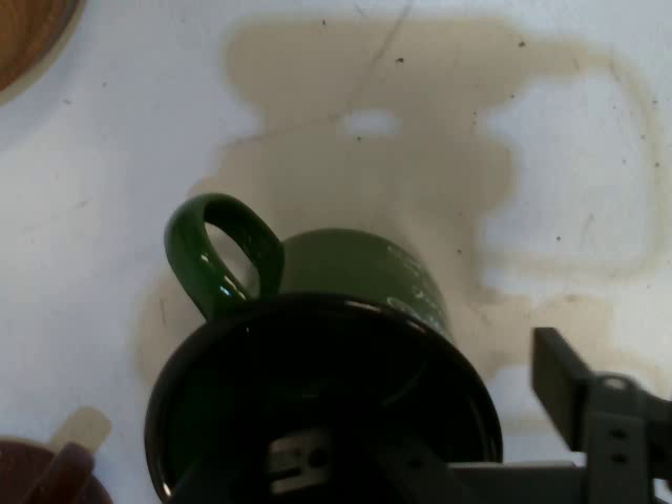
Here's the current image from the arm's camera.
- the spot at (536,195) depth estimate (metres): 0.217
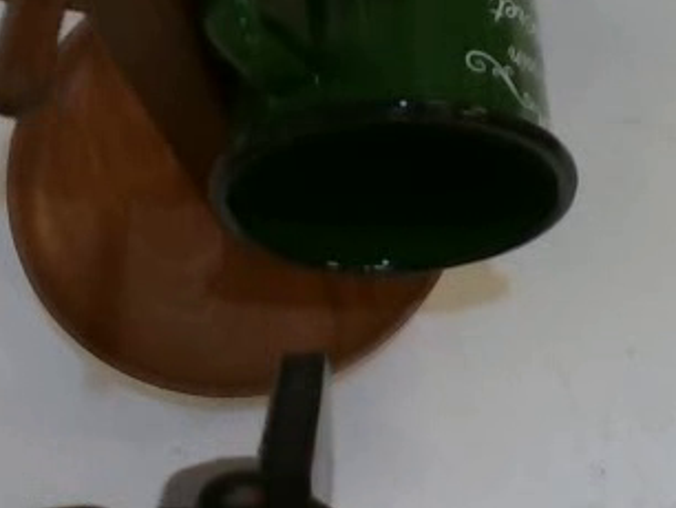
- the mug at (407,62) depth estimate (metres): 0.304
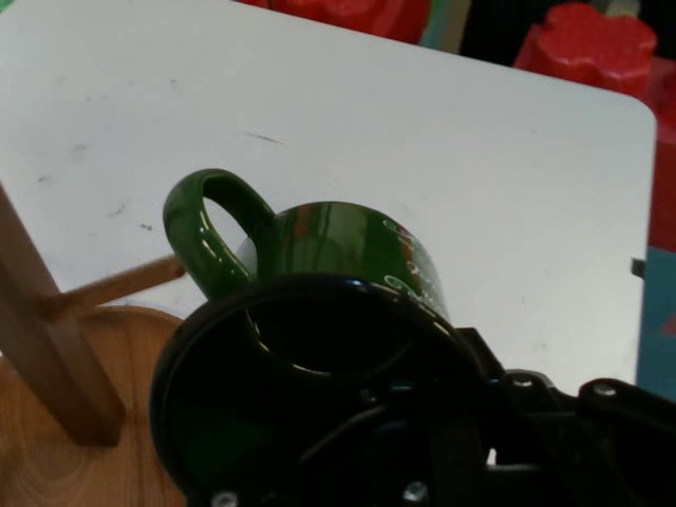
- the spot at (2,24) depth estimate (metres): 0.602
